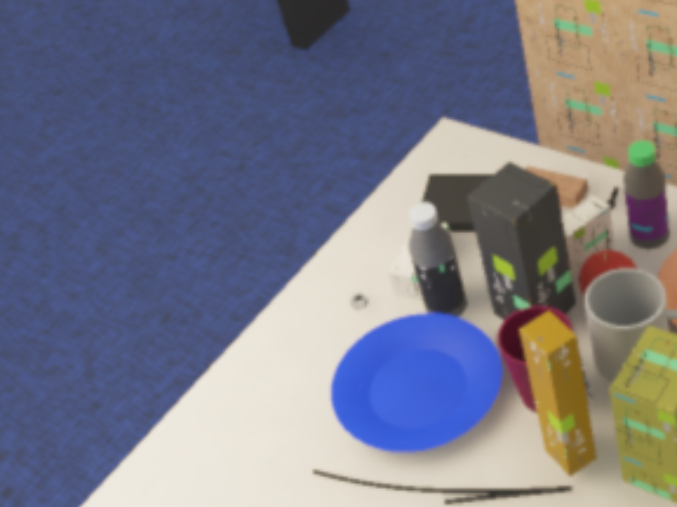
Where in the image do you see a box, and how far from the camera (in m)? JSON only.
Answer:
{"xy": [666, 414], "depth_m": 1.113}

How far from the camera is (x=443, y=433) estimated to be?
4.345 feet

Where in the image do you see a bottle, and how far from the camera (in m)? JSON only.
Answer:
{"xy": [645, 198], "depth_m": 1.396}

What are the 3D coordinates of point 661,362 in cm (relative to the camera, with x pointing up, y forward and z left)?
(-10.4, 114.4, -30.6)

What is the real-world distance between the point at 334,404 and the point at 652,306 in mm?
369

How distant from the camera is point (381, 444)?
1.328 meters

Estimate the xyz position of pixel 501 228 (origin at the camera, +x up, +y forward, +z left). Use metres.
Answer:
(0.026, 1.296, -0.175)

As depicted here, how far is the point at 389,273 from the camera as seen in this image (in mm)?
1474

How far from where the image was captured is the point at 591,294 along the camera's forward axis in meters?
1.310

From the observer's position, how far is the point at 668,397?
1.115 m

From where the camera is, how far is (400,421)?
1.361 metres

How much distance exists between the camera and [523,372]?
4.154 feet

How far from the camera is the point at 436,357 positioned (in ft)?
4.634
